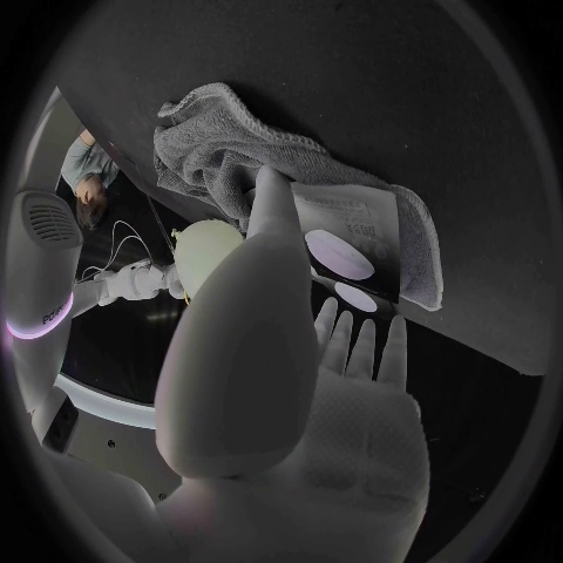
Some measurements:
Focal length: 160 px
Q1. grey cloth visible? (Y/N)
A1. Y

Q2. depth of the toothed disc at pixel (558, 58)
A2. I don't see any toothed disc in this image.

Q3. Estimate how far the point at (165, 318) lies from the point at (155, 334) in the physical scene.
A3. 0.166 m

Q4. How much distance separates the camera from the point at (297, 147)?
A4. 0.069 m

